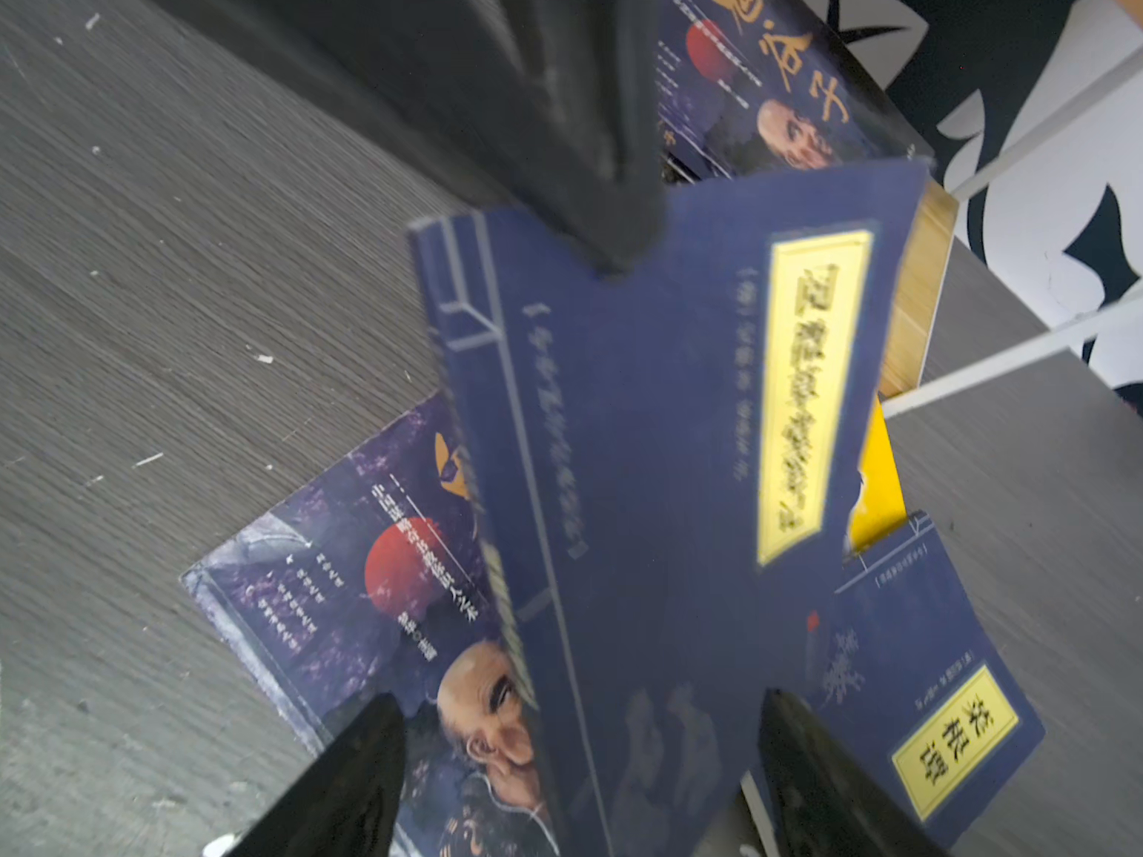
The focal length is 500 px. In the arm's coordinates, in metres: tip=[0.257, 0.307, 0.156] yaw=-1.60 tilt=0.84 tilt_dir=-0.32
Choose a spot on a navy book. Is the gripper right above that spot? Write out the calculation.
Navy book: pixel (663, 395)
Spot straight below the gripper: (548, 696)
Error right in the image: about 0.019 m
Error up in the image: about 0.062 m
Image right, in the arm's axes = (cos(yaw), sin(yaw)) = (cos(-1.60), sin(-1.60)) = (-0.029, -1.000)
Image up, in the arm's axes = (-sin(yaw), cos(yaw)) = (1.000, -0.029)
Move = error right * image right + error up * image up = 0.019 * (-0.029, -1.000) + 0.062 * (1.000, -0.029) = (0.061, -0.021) m
Target = tip + move = (0.257, 0.307) + (0.061, -0.021) = (0.318, 0.286) m
Distance to move = sqrt(0.061^2 + (-0.021)^2) = 0.065 m
Lined up (within 0.02 m)? 0.065 >= 0.02, so no
